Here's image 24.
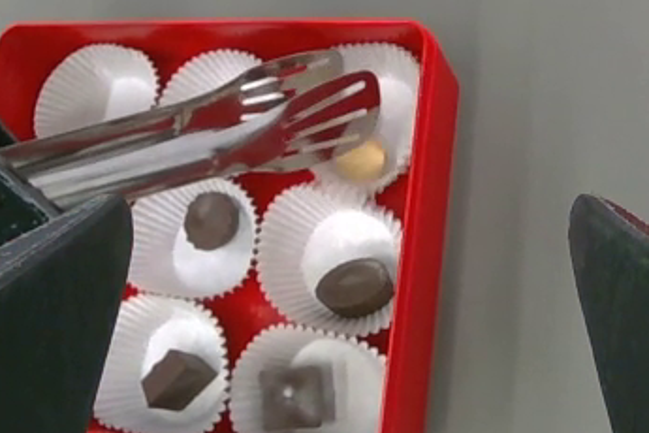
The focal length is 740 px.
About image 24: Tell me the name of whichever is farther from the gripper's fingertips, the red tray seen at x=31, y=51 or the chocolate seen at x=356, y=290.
red tray

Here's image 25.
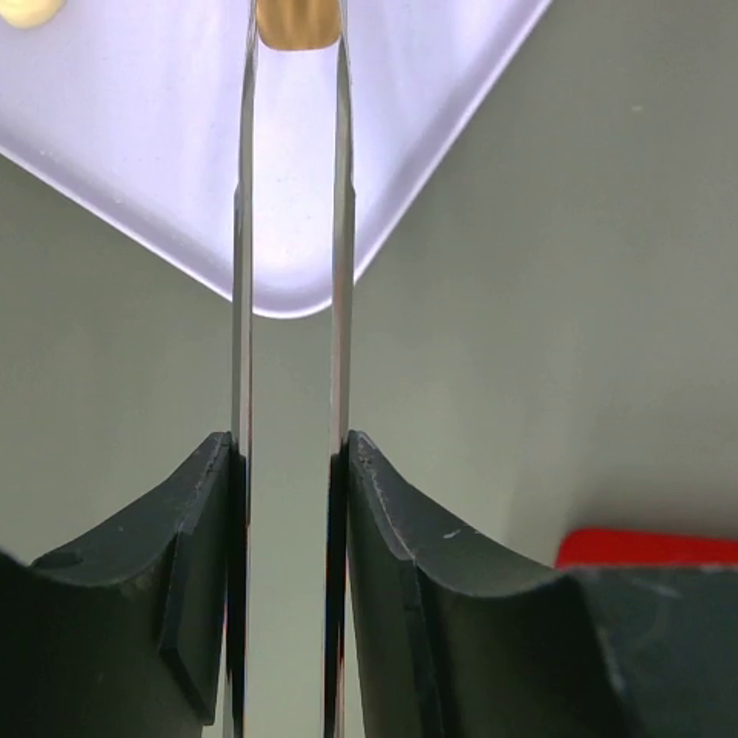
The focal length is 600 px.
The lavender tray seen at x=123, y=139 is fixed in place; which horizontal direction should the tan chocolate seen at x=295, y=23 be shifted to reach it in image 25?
left

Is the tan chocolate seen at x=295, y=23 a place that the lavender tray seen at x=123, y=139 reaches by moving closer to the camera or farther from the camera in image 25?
closer

